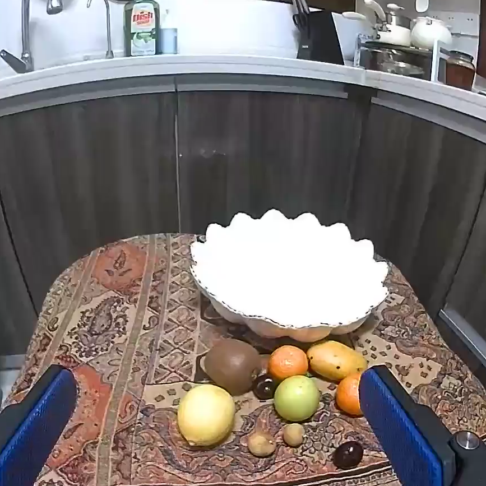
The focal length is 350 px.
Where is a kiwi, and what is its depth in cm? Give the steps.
Position in the image: (232, 362)
Edge pixels: (210, 350), (253, 377)
Apparent size = sqrt((253 - 210)**2 + (377 - 350)**2) = 51 px
Physical size ~ 5.6 cm
Depth = focal length * physical size / apparent size = 350 * 5.6 / 51 = 38.4 cm
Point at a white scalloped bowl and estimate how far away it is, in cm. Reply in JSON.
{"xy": [297, 279], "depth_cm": 54.0}
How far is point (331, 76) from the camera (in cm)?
63.7
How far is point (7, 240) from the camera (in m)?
0.684
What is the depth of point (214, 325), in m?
0.458
